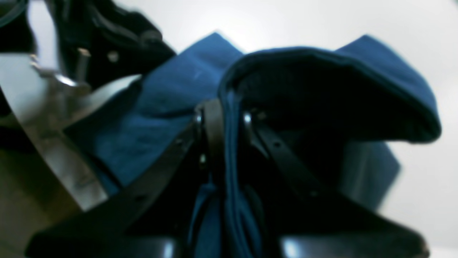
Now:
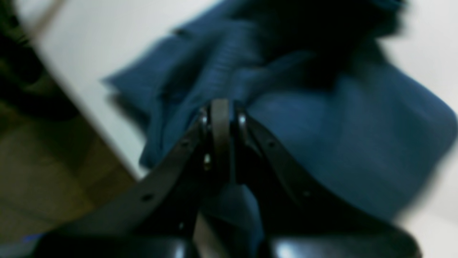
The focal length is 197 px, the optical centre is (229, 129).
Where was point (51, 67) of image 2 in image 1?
[17, 119]
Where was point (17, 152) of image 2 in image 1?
out of view
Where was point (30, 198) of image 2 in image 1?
out of view
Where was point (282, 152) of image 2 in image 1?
on the gripper
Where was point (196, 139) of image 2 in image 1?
on the gripper
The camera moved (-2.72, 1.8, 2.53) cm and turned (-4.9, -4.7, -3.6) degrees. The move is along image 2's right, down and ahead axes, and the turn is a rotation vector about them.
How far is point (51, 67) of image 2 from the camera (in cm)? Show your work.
Match in image 1: (17, 119)
Lens distortion: small
Corrected for the turn = (17, 119) rotated by (4.9, 4.7, 3.6) degrees = (49, 92)
Disparity in y = 92 - 67 = 25 px
Pixels from centre = 92 - 129 = -37 px
Depth = (focal length · move down - pixels from centre · move ahead) / disparity = (197 · 1.8 - (-37) · 2.53) / 25 = (354.6 - (-93.61)) / 25 = 448.21 / 25 = 17.9 cm
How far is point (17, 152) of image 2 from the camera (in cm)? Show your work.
Match in image 1: out of view, so can't triangulate
Depth ≈ 87.8 cm
